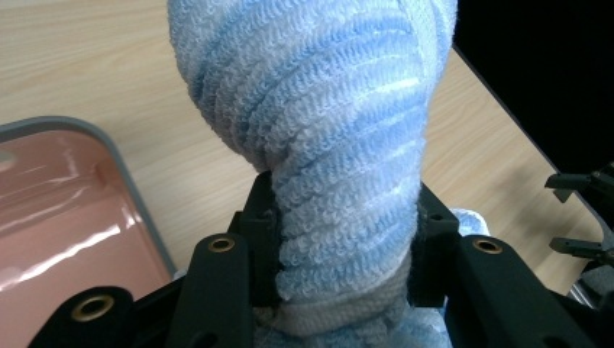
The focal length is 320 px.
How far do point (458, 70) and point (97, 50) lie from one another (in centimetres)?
49.7

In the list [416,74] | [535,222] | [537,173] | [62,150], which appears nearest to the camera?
[416,74]

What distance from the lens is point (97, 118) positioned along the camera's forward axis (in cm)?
29.8

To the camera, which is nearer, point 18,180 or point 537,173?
point 18,180

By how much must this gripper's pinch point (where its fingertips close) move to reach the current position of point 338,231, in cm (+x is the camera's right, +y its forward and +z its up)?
(-0.3, -4.3, -0.5)

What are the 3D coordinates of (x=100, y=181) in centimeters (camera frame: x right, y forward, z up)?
(-17.7, 26.7, -0.7)

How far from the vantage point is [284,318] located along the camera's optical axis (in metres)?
0.078

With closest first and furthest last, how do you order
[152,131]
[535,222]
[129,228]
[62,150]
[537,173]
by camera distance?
[62,150]
[129,228]
[152,131]
[535,222]
[537,173]

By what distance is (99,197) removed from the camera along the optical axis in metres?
0.270

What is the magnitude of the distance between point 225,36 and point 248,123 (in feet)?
0.065

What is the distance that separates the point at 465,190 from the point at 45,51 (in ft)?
1.623

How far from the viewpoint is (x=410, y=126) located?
72 mm

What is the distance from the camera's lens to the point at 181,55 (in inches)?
3.07

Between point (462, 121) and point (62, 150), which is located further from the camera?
point (462, 121)

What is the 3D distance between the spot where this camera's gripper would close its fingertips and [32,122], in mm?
198

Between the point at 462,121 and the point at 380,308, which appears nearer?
the point at 380,308

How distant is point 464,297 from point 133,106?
335 mm

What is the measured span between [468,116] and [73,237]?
0.502 m

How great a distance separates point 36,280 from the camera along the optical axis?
0.772 ft

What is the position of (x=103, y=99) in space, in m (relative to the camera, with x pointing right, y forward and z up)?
(-0.200, 0.307, 0.074)

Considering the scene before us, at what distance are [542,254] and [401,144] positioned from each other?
1.469 ft

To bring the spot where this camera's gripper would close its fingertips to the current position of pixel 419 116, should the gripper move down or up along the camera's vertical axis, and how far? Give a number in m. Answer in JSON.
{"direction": "up", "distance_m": 0.021}

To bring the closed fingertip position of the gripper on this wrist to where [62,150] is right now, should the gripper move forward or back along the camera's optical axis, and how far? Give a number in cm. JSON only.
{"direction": "forward", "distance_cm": 10.6}

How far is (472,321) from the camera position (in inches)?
2.41

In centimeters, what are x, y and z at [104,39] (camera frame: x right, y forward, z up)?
(-21.6, 33.2, 14.3)

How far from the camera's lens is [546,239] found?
1.361ft

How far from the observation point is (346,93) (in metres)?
0.066
